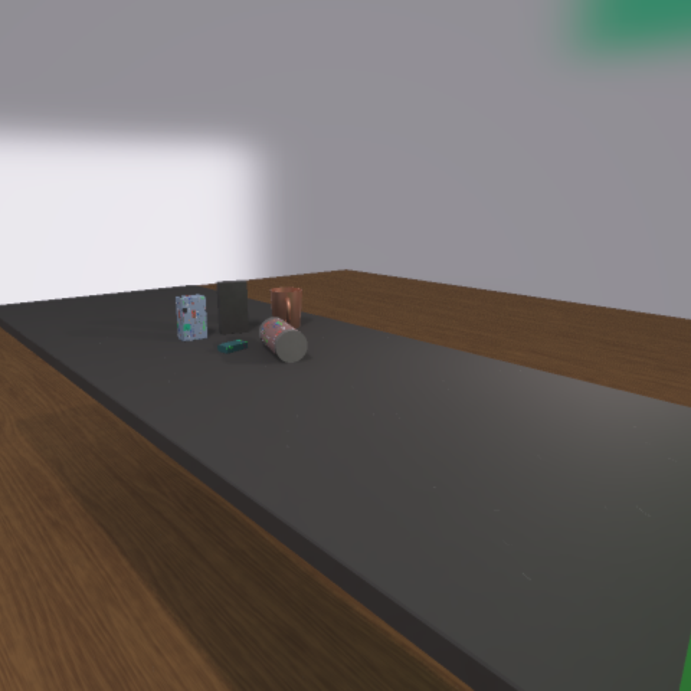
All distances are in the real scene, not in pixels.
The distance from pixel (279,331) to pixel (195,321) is 26 centimeters.
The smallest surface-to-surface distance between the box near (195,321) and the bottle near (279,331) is 13 centimeters.
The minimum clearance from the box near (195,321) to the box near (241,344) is 11 centimeters.
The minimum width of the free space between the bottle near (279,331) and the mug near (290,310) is 7 centimeters.
